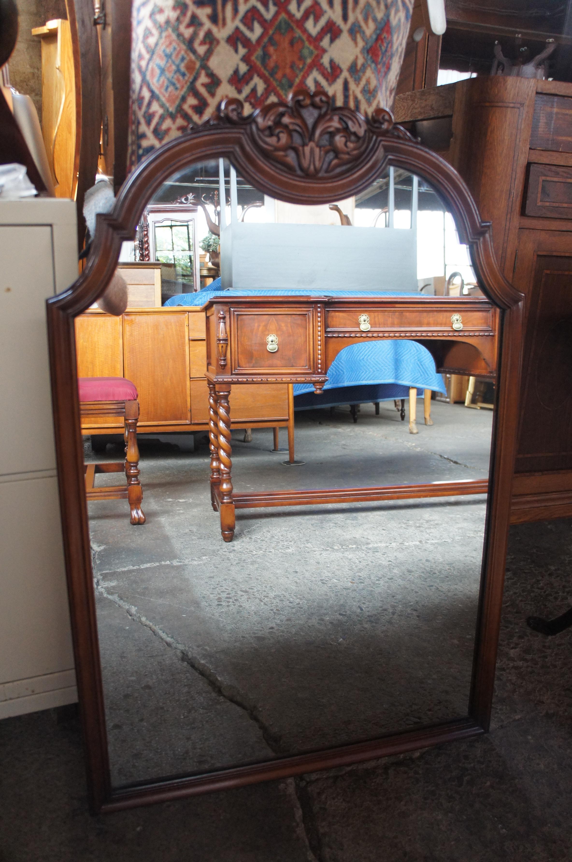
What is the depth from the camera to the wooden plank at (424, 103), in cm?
135.5
